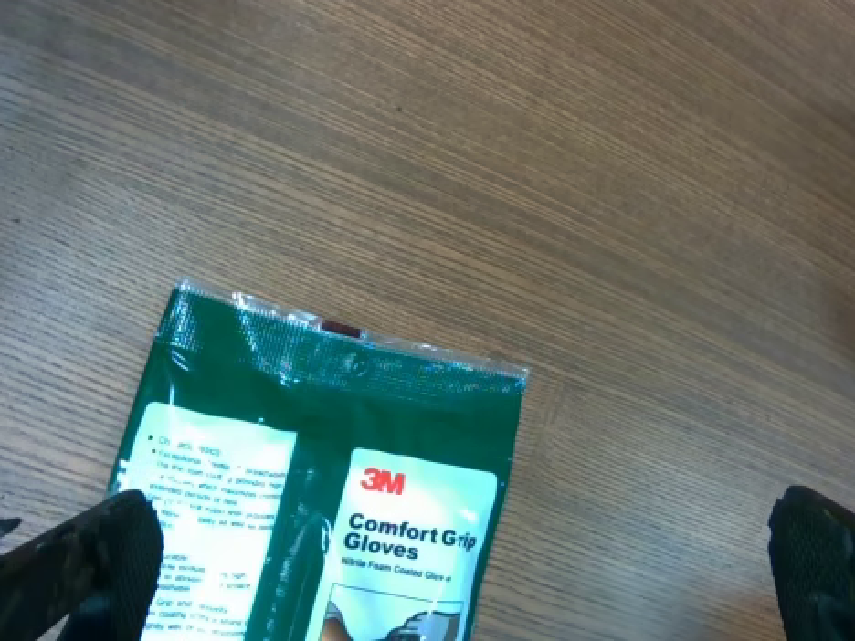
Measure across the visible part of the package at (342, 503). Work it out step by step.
Actual span ~ 13.6 cm
Endpoints: (120, 449), (491, 540)
Span in the image = sqrt((491 - 120)**2 + (540 - 449)**2) = 382 px
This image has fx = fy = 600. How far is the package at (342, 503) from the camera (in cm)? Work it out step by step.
Distance = focal length * actual span / span in the image = 600 * 13.6 / 382 = 21.4 cm
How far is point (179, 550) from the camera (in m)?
0.193
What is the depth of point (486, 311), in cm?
24.9
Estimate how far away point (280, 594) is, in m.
0.201
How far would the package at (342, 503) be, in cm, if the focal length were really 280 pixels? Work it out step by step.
Distance = focal length * actual span / span in the image = 280 * 13.6 / 382 = 10.0 cm
